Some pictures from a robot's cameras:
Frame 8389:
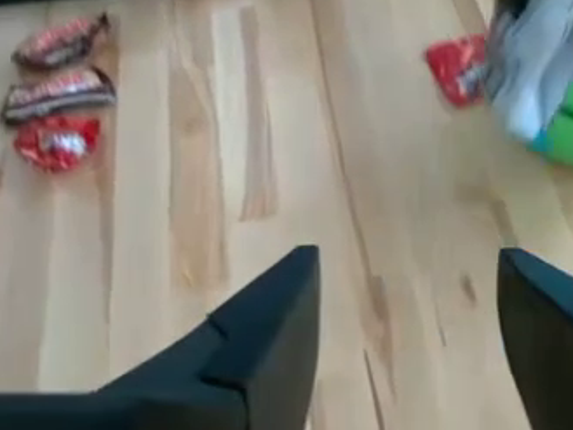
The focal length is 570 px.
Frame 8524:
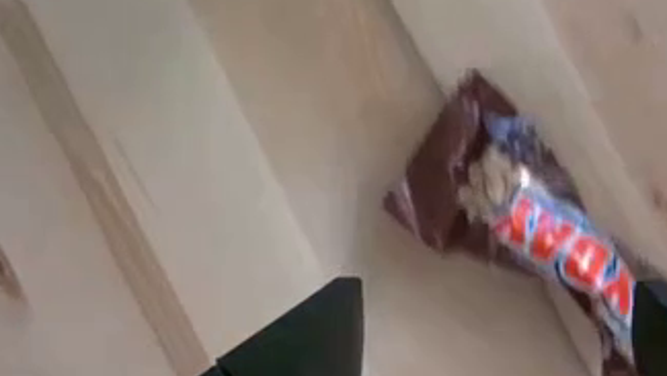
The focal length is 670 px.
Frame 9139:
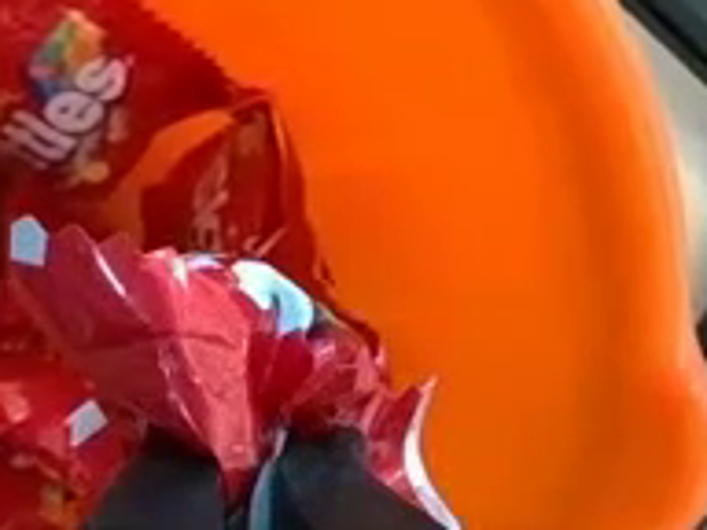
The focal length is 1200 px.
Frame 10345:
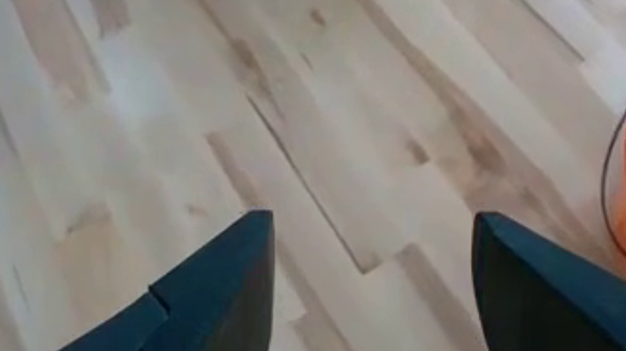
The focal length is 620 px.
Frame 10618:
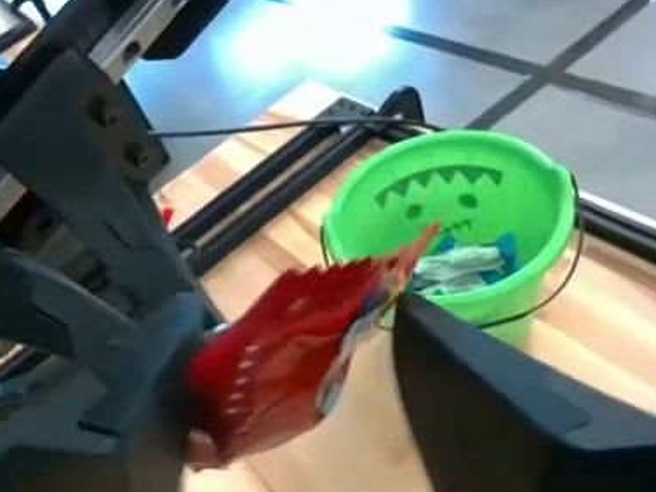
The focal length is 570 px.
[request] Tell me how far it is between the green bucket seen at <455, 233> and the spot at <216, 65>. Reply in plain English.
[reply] About 243.0 cm.
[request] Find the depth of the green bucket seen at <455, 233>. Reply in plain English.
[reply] Depth: 50.9 cm.
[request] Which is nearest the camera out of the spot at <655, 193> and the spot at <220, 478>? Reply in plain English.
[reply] The spot at <220, 478> sits closer.
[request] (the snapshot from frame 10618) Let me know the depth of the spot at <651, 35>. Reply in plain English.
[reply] It's about 199.1 cm away.
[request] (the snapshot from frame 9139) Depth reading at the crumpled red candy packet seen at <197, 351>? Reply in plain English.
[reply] Approximately 10.7 cm.
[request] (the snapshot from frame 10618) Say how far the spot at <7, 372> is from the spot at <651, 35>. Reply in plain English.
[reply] ~216.5 cm
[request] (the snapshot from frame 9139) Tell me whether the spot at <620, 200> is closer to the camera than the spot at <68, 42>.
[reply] Yes
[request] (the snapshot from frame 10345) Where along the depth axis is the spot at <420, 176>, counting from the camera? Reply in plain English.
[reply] Its depth is about 44.7 cm.
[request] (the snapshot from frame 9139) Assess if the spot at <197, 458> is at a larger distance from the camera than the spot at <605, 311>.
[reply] No
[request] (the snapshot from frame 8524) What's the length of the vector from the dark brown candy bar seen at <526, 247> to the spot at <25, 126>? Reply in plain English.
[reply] Straight line: 15.4 cm.
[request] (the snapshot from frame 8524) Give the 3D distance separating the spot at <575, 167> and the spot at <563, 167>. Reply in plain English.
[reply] About 0.3 cm, straight-line.
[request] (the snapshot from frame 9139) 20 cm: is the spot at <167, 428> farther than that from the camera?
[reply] No
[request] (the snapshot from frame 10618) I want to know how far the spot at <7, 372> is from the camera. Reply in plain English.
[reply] It's about 57.3 cm away.
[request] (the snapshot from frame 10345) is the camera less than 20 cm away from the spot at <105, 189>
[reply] No
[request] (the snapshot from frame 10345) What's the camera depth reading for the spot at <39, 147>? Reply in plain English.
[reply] Somewhere near 49.2 cm.
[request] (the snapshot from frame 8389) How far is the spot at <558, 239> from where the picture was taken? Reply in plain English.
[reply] That's 41.6 cm.
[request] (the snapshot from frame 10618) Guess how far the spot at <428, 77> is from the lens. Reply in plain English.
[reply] 217.1 cm from the camera.
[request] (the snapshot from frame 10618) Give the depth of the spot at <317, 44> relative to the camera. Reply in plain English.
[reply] Roughly 254.8 cm from the viewpoint.
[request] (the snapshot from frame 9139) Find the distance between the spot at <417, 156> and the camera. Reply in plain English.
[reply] The spot at <417, 156> sits about 20.8 cm away.
